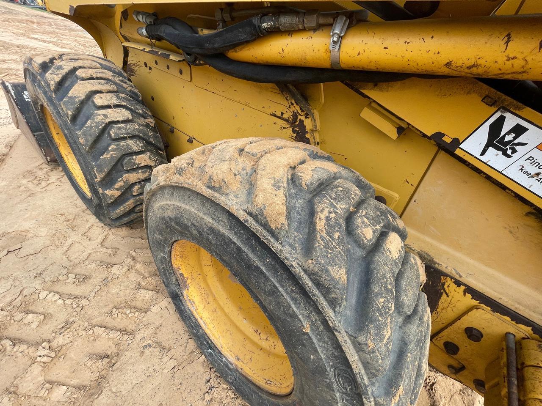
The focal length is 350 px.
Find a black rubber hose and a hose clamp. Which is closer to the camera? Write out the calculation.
Black rubber hose: at (255, 69), depth ≈ 81.1 cm
Hose clamp: at (337, 39), depth ≈ 63.6 cm
Compare the depths: 63.6 < 81.1
Answer: hose clamp
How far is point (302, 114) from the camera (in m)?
0.872
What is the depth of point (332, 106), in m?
0.861
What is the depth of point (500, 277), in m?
0.722
